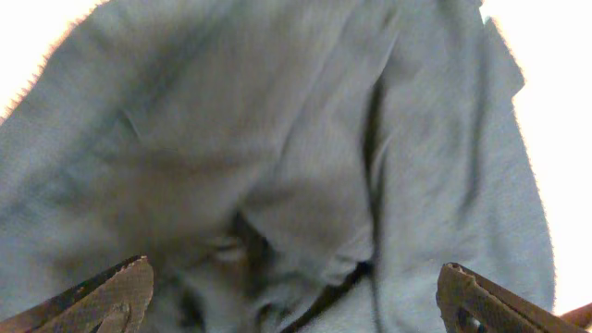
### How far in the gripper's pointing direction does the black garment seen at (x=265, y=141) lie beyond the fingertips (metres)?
0.103

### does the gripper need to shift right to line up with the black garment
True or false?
False.

